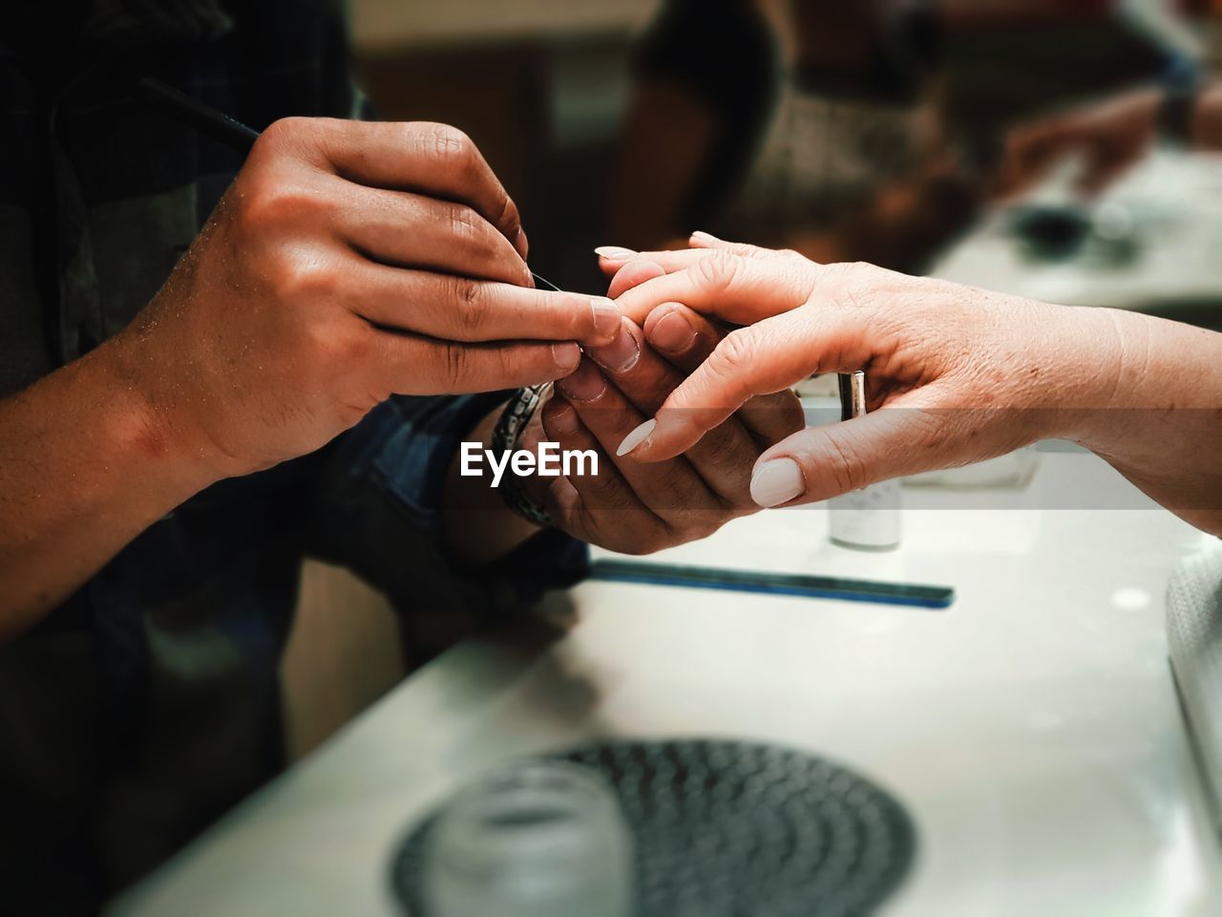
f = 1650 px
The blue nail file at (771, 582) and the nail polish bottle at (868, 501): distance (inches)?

roughly 2.1 inches

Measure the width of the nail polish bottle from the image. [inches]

roughly 1.2 inches

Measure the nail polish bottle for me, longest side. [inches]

roughly 2.8 inches

